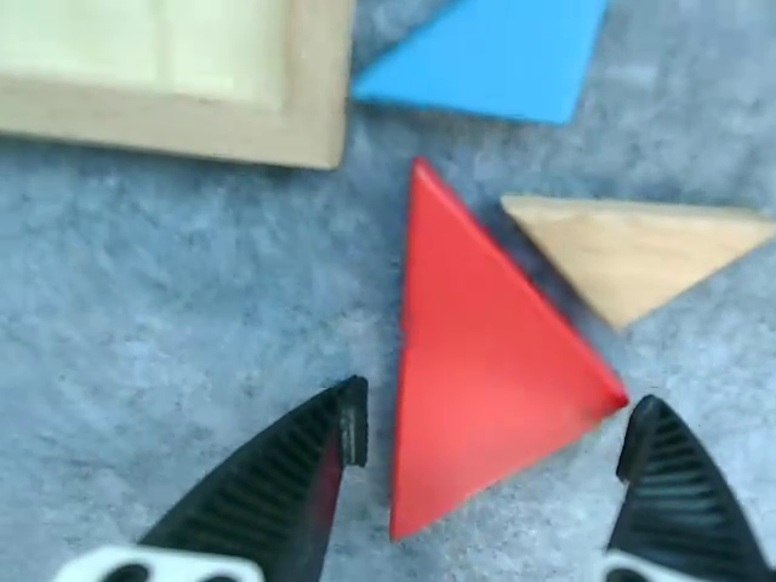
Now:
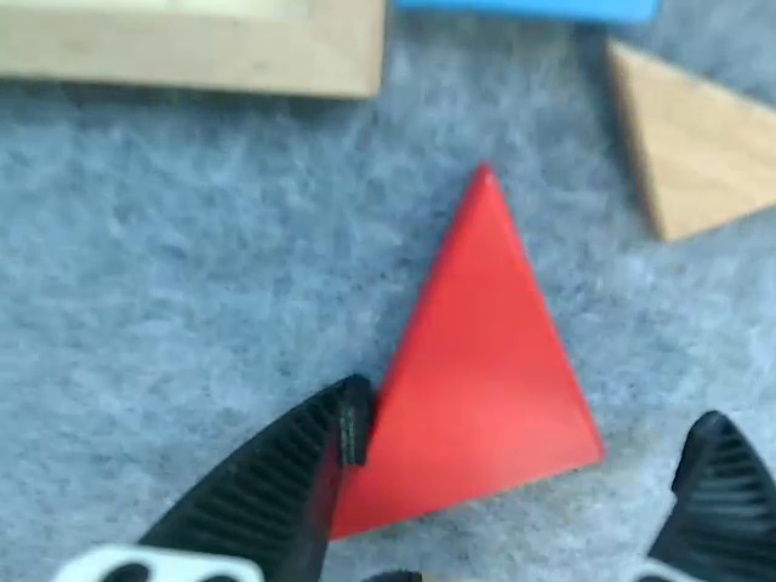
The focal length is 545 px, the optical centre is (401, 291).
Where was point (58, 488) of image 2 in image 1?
[36, 487]
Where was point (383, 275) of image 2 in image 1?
[343, 314]
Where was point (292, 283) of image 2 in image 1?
[259, 315]
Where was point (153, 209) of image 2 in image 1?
[139, 245]
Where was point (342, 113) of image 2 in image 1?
[308, 180]
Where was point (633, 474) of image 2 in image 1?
[565, 505]
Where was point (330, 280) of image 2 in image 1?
[293, 315]
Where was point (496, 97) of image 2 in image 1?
[443, 171]
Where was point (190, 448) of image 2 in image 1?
[160, 457]
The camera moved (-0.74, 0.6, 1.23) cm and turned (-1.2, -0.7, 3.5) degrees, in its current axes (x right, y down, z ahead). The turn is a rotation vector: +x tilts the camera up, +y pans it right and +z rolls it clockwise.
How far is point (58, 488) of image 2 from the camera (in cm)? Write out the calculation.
In image 1: (36, 487)
Lens distortion: small
With the camera's turn undone = (36, 487) rotated by (1.2, 0.7, -3.5) degrees = (60, 494)
Parallax in y = 494 - 488 = 6 px, too small to triangulate
Estimated depth ≈ 12.7 cm
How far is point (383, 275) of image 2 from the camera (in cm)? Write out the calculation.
In image 1: (343, 314)
Lens distortion: small
With the camera's turn undone = (343, 314) rotated by (1.2, 0.7, -3.5) degrees = (351, 306)
Parallax in x = 351 - 383 = -32 px
Pixels from centre = 351 - 401 = -50 px
Depth = (focal length · move right - pixels from centre · move ahead) / parallax = (545 · (-0.74) - (-50) · 1.23) / (-32) = (-403.3 - (-61.5)) / (-32) = -341.8 / (-32) = 10.7 cm
